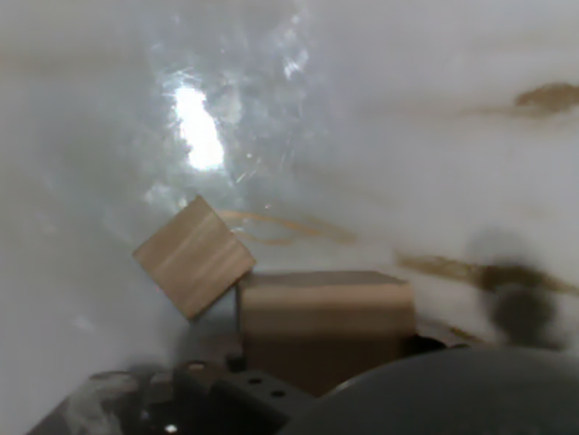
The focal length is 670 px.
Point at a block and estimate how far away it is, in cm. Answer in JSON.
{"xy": [196, 260], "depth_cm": 21.9}
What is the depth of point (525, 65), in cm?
25.0
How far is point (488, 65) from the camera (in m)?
0.250
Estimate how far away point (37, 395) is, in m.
0.244
